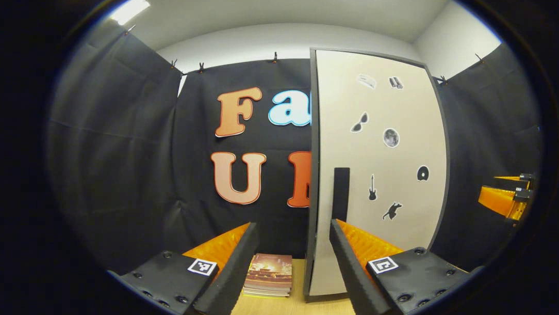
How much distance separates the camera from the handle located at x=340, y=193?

Close to 0.300 metres.

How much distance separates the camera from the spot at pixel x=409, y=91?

Close to 0.283 metres.

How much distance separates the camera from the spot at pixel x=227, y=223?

Close to 0.852 metres.

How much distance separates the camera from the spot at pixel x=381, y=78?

Close to 0.299 metres.

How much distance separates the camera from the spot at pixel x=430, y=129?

Close to 0.269 metres.

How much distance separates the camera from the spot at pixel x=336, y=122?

Close to 0.322 metres.

